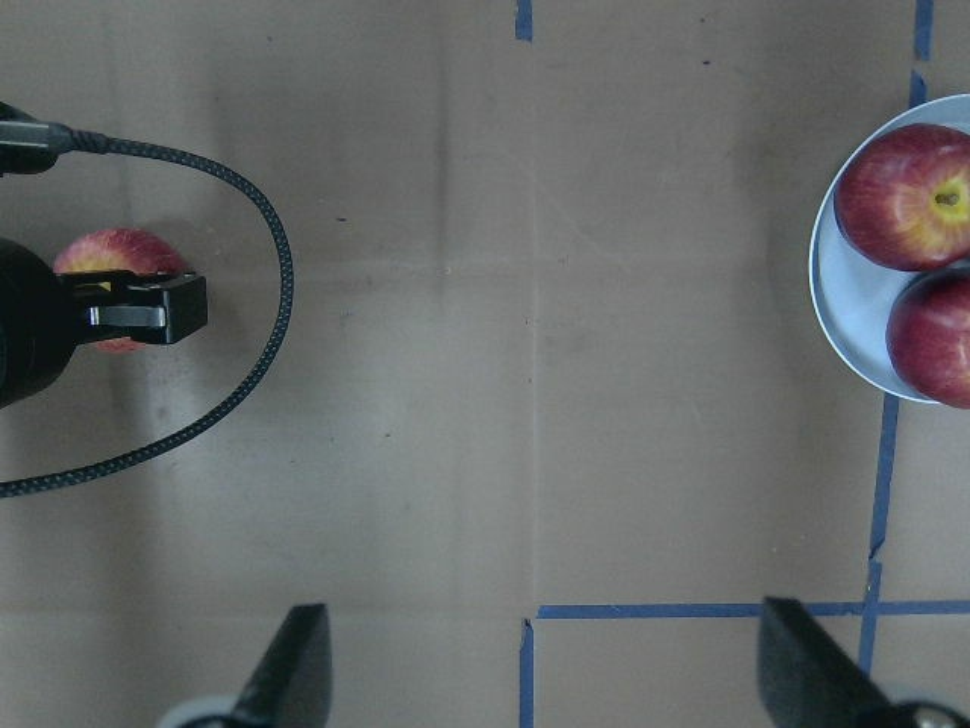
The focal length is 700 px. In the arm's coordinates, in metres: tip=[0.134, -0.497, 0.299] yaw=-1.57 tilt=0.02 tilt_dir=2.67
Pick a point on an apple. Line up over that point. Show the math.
Apple: at (904, 188)
Going straight down, the gripper lands at: (515, 397)
Error right in the picture: about 0.203 m
Error up in the picture: about 0.119 m
Picture right, in the arm's axes = (cos(yaw), sin(yaw)) = (cos(-1.57), sin(-1.57)) = (0.001, -1.000)
Picture up, in the arm's axes = (-sin(yaw), cos(yaw)) = (1.000, 0.001)
Move = error right * picture right + error up * picture up = 0.203 * (0.001, -1.000) + 0.119 * (1.000, 0.001) = (0.119, -0.203) m
Goal = tip + move = (0.134, -0.497) + (0.119, -0.203) = (0.253, -0.700) m
Distance to move = sqrt(0.119^2 + (-0.203)^2) = 0.235 m
Lined up before moving (within 0.02 m)? 0.235 >= 0.02, so no
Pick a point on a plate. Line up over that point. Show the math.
Plate: at (854, 291)
Going straight down, the gripper lands at: (515, 397)
Error right in the picture: about 0.211 m
Error up in the picture: about 0.064 m
Picture right, in the arm's axes = (cos(yaw), sin(yaw)) = (cos(-1.57), sin(-1.57)) = (0.001, -1.000)
Picture up, in the arm's axes = (-sin(yaw), cos(yaw)) = (1.000, 0.001)
Move = error right * picture right + error up * picture up = 0.211 * (0.001, -1.000) + 0.064 * (1.000, 0.001) = (0.064, -0.211) m
Goal = tip + move = (0.134, -0.497) + (0.064, -0.211) = (0.198, -0.708) m
Distance to move = sqrt(0.064^2 + (-0.211)^2) = 0.220 m
Lined up before moving (within 0.02 m)? 0.220 >= 0.02, so no
